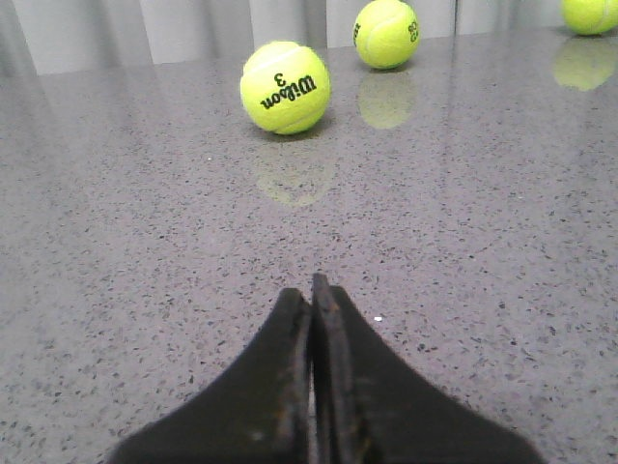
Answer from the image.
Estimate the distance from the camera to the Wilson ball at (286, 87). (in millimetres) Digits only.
331
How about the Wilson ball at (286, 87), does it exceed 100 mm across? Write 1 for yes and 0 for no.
0
